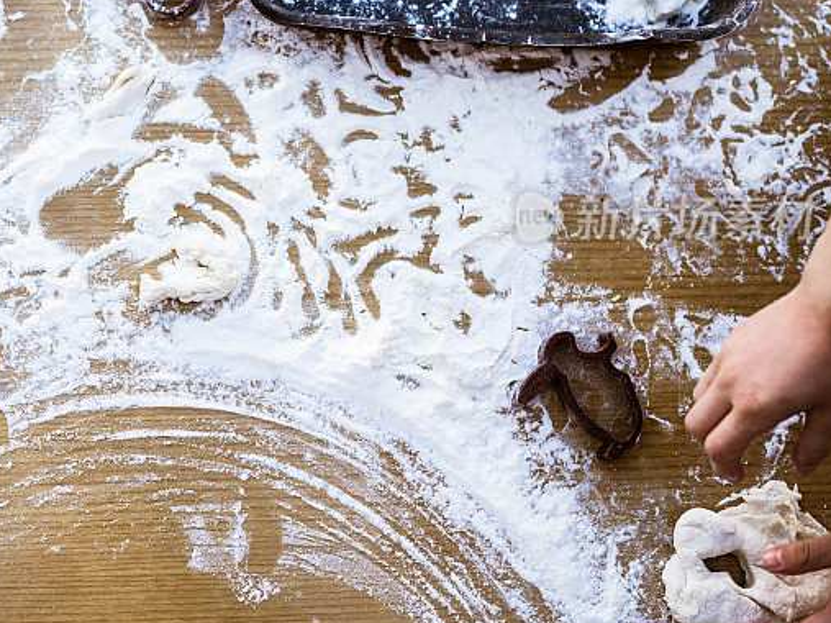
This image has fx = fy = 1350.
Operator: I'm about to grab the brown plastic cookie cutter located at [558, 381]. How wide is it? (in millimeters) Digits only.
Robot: 46
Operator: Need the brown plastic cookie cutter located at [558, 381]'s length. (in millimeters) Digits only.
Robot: 77
